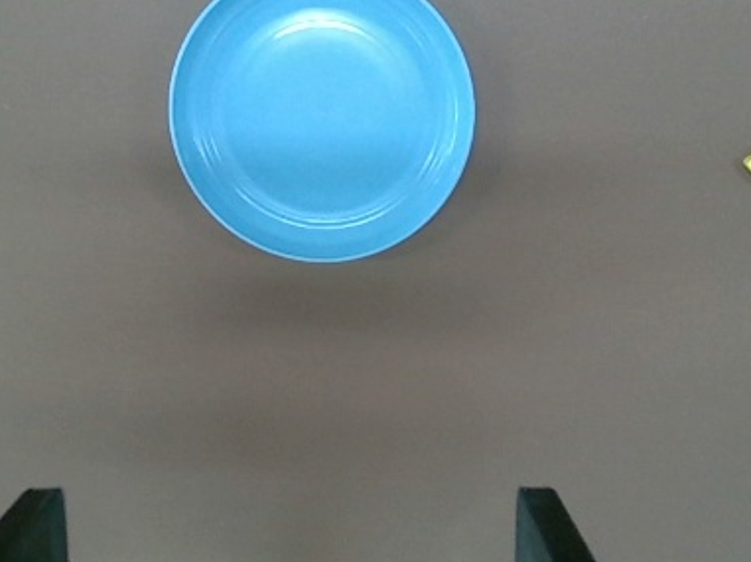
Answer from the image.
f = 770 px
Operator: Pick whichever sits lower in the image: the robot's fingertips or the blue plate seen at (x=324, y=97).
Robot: the robot's fingertips
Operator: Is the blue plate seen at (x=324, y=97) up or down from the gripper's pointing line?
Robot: up
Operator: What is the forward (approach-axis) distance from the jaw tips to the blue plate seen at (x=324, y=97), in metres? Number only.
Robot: 0.354
